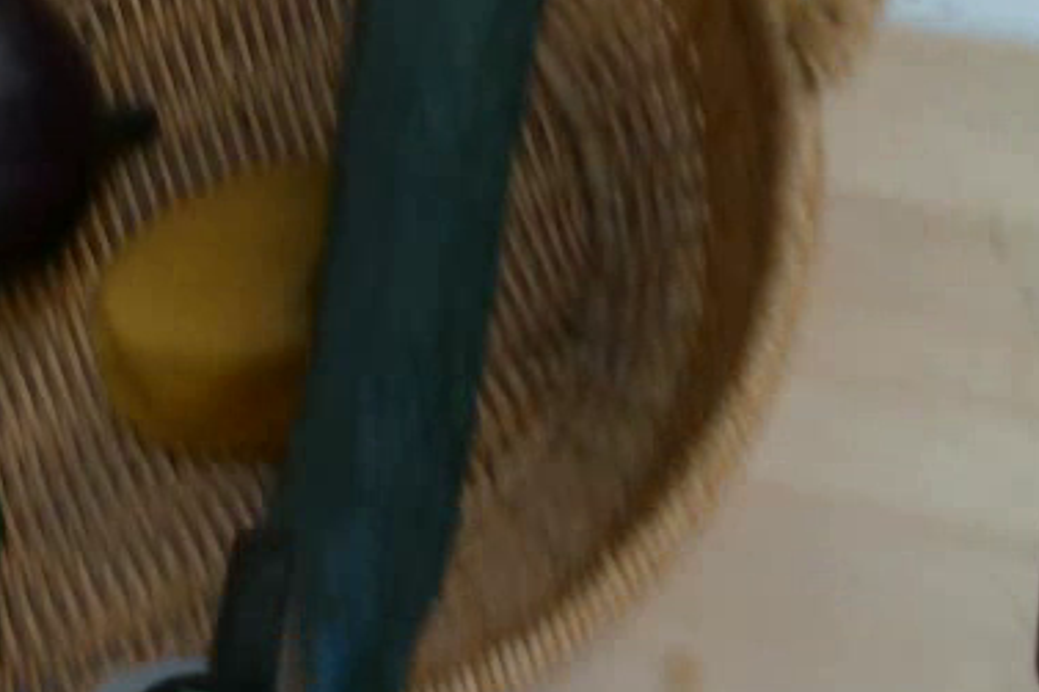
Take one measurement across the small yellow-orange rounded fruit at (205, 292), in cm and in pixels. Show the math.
True size: about 6.5 cm
Edges: (180, 454), (223, 178)
Size in the image = sqrt((223 - 180)^2 + (454 - 178)^2) = 279 px
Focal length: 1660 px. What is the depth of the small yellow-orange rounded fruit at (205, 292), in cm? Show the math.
Distance = focal length * true size / size in the image = 1660 * 6.5 / 279 = 38.7 cm
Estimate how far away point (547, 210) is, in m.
0.41
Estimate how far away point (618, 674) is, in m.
0.39
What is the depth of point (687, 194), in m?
0.39
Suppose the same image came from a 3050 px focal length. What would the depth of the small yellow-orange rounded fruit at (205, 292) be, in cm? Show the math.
Distance = focal length * true size / size in the image = 3050 * 6.5 / 279 = 71.1 cm
